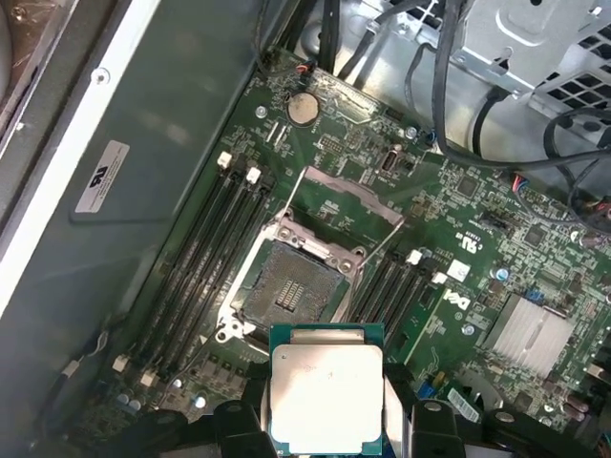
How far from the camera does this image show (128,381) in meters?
0.261

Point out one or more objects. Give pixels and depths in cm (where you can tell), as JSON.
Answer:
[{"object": "raised bracket", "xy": [358, 191]}, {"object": "motherboard", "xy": [477, 218], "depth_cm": 26.0}, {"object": "open socket", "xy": [291, 286], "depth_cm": 25.7}]

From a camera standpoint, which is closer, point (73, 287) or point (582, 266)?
point (73, 287)

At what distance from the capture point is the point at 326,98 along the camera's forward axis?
253 millimetres

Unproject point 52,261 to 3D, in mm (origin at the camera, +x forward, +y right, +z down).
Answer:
(138, -94, 10)

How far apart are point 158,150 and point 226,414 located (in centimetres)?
12.7

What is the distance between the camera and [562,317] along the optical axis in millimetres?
256

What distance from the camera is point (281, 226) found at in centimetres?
25.0

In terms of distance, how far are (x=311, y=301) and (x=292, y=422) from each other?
0.393ft

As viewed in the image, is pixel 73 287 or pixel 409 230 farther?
pixel 409 230

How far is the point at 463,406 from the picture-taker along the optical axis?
8.56 inches

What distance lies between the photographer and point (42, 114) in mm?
102

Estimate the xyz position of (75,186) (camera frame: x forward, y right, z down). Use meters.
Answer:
(0.130, -0.080, -0.016)

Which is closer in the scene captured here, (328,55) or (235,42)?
(235,42)

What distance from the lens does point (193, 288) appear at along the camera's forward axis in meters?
0.254

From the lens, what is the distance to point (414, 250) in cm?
24.1

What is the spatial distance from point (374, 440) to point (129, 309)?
0.623 ft

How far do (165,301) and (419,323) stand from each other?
0.554 feet
